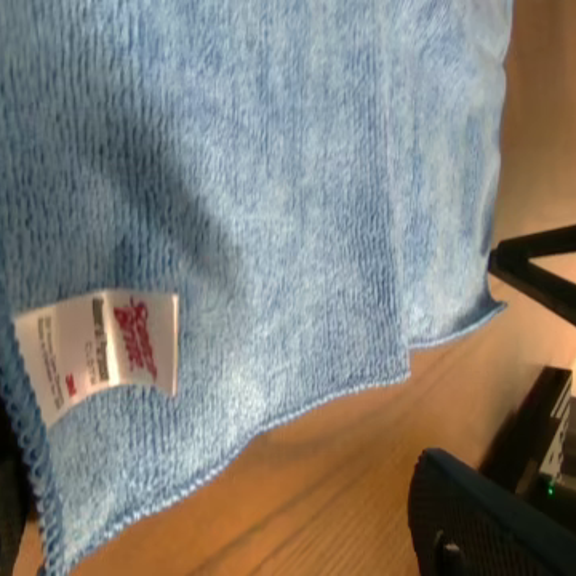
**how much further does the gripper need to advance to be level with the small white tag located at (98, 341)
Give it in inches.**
0.7 inches

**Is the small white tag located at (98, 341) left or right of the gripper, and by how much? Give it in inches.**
Left: 0.9 inches

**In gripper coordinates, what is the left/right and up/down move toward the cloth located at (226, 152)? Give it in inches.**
Right: 0.2 inches / up: 1.8 inches

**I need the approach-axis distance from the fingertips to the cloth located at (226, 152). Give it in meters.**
0.059 meters

